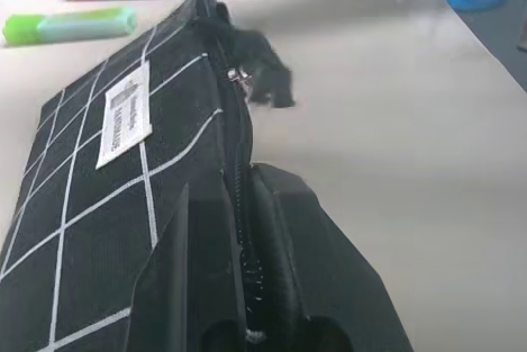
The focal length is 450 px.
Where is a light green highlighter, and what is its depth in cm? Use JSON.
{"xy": [69, 25], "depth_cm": 38.7}
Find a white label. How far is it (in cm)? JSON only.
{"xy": [123, 111], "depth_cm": 18.1}
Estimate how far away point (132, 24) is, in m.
0.37
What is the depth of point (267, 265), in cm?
6.9
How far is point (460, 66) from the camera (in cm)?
26.1
